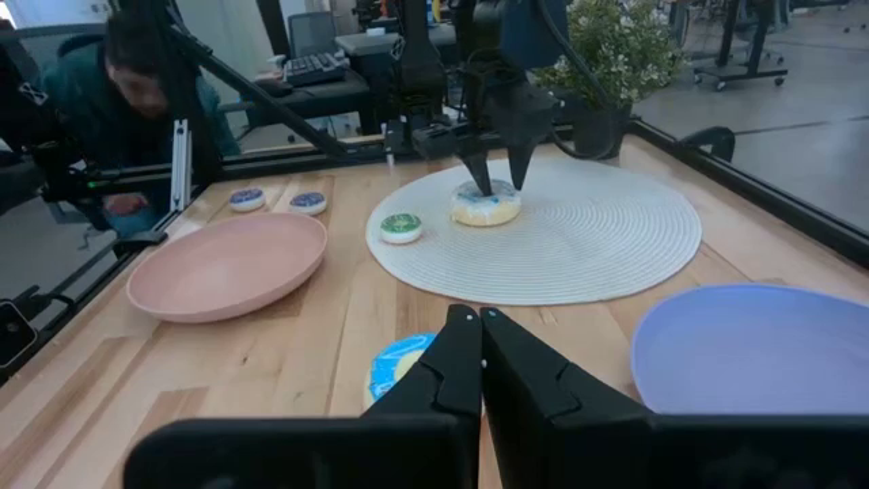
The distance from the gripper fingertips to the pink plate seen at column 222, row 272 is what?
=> 0.429 metres
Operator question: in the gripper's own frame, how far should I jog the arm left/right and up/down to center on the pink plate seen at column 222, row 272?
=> 0.236 metres to the left and 0.132 metres down
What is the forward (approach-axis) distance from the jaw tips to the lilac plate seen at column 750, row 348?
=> 0.161 metres
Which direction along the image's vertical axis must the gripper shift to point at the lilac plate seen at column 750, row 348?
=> Down
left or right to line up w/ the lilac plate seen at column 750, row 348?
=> Right
